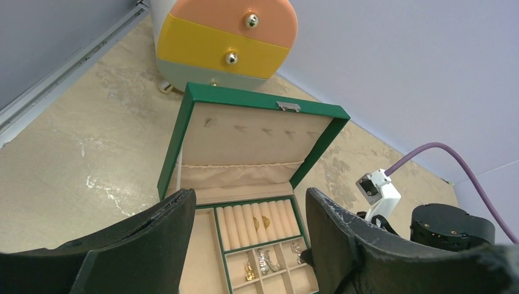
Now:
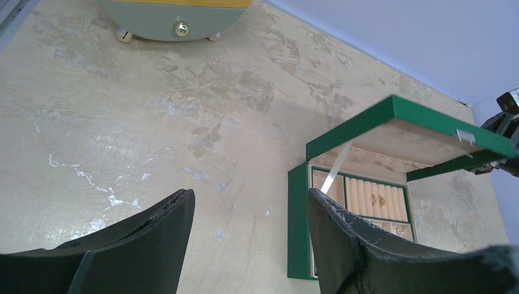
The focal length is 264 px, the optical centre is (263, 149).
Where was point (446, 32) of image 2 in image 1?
[428, 118]
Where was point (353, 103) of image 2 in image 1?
[349, 167]
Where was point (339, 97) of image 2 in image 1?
[337, 161]
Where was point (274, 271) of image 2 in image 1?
out of view
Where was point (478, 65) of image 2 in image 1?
[456, 148]
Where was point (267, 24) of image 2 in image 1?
[280, 94]
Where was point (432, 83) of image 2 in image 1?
[418, 159]
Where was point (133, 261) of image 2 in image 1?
on the gripper
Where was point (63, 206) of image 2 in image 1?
[91, 223]
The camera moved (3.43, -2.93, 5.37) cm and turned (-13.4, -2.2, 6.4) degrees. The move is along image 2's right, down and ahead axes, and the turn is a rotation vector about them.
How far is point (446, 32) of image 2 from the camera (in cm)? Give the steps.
Match in image 1: (428, 118)
Lens distortion: small
Corrected for the turn = (428, 118) rotated by (13.4, 2.2, -6.4) degrees = (446, 30)
Shift in y = 30 - 32 = -2 px, too small to triangulate
Depth ≈ 65.5 cm
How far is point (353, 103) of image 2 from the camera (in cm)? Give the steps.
Match in image 1: (349, 167)
Lens distortion: small
Corrected for the turn = (349, 167) rotated by (13.4, 2.2, -6.4) degrees = (360, 94)
Shift in y = 94 - 103 = -9 px, too small to triangulate
Depth ≈ 61.0 cm
